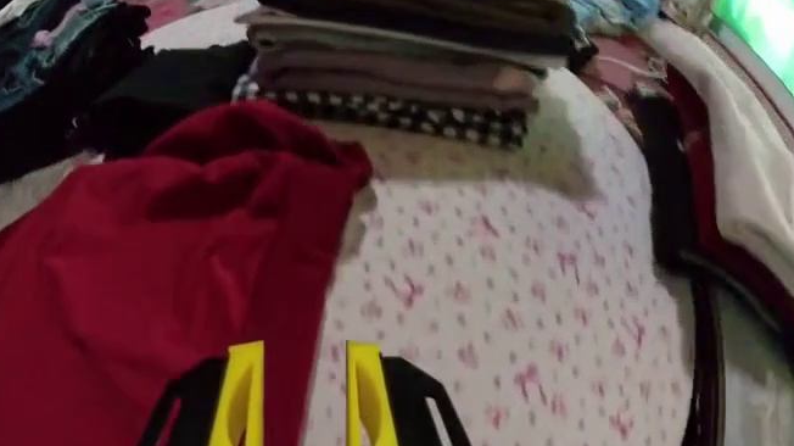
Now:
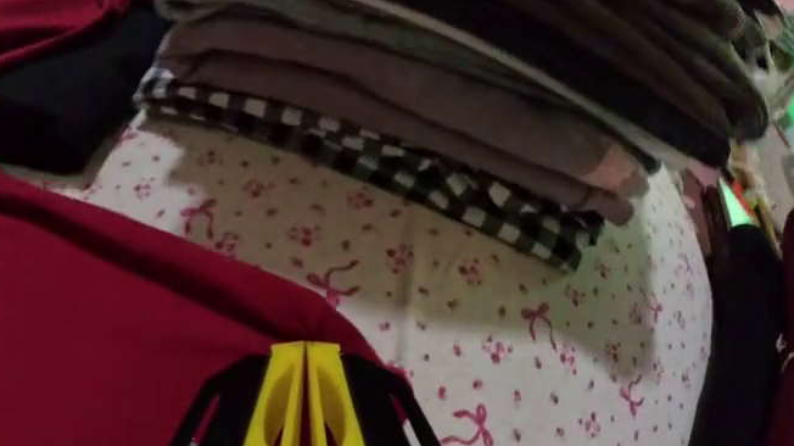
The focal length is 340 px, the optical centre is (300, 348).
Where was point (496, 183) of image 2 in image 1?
[454, 109]
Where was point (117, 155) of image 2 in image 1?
hidden
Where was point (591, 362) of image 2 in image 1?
[548, 191]
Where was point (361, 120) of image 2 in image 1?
[374, 92]
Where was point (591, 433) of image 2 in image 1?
[562, 226]
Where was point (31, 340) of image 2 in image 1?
[196, 234]
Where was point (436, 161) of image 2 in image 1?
[419, 105]
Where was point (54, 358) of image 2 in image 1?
[218, 237]
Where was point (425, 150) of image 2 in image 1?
[411, 100]
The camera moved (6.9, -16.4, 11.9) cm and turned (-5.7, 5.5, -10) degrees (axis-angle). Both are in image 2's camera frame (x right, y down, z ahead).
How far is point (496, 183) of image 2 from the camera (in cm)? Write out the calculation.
Same point in image 1: (454, 109)
Lens distortion: too large to triangulate
Estimated depth ≈ 18.1 cm
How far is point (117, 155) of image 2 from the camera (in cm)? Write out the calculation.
Same point in image 1: hidden, so can't triangulate
Estimated depth ≈ 23.4 cm
